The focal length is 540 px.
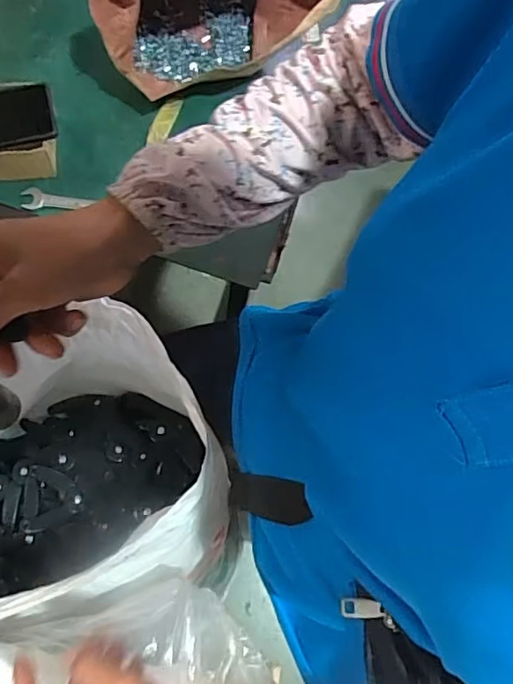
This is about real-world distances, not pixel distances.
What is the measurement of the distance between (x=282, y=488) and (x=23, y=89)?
19.09 inches

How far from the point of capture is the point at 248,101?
0.328m

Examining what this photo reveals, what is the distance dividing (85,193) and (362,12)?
15.14 inches

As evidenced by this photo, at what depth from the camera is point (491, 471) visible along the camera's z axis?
20.9cm

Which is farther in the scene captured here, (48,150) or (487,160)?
(48,150)

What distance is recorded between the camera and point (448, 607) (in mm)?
241

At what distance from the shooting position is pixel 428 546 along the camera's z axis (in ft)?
0.813

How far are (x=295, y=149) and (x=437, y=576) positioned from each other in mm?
247

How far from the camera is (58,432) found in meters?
0.744

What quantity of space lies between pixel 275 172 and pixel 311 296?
1382 mm

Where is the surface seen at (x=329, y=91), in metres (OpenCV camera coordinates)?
(0.042, -0.152, 0.326)

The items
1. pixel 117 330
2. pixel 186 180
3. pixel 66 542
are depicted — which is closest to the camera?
pixel 186 180

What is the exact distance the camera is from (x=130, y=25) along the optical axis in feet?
1.939

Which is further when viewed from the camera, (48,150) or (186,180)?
(48,150)

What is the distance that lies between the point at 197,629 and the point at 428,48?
0.466 m

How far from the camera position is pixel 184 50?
69.3 cm

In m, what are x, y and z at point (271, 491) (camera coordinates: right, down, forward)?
(0.010, 0.115, 0.424)

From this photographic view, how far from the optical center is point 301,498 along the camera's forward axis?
0.391 m

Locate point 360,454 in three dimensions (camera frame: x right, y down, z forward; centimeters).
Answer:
(5.3, 5.8, 29.0)

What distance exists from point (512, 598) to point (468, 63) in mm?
227

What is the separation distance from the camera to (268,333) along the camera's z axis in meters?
0.469

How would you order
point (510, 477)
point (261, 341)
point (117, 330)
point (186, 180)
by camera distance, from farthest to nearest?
point (117, 330) > point (261, 341) > point (186, 180) > point (510, 477)

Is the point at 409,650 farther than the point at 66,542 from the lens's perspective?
No
